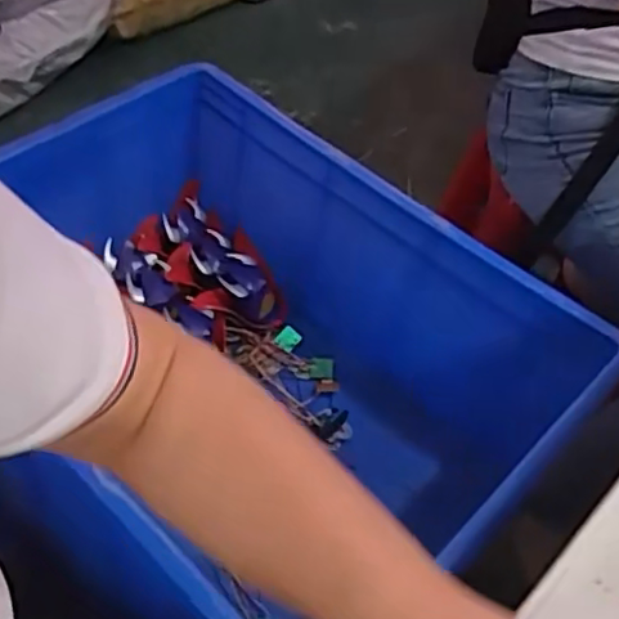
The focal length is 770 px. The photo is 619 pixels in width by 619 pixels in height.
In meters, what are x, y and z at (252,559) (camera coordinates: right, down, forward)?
(-0.023, 0.101, 0.305)

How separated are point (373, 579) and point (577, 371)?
44.0cm

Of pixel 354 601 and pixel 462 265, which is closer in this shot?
pixel 354 601

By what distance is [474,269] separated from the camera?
0.708 metres

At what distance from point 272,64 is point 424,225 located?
1275mm

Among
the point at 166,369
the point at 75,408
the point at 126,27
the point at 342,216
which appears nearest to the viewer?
the point at 75,408

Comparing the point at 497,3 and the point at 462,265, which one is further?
the point at 497,3

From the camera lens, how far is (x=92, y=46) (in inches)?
64.29

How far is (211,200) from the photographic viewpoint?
0.896 m

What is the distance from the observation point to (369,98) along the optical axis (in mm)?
1787

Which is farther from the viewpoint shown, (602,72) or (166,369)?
(602,72)

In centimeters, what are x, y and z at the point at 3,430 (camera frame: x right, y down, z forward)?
(-10.4, 4.1, 25.3)

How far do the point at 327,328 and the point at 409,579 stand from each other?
1.879ft

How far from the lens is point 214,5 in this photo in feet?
6.082

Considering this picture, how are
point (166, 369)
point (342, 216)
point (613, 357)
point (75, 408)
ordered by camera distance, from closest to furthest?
point (75, 408), point (166, 369), point (613, 357), point (342, 216)

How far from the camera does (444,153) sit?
172.3 centimetres

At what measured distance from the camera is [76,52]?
1.621 m

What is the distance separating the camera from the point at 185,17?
1857mm

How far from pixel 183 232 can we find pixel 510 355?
0.397 m

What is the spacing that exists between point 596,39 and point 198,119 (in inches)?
16.37

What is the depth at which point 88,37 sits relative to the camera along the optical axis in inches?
64.12

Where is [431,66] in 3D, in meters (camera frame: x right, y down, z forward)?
(0.264, -0.530, 1.749)

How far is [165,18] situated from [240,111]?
116.6 cm
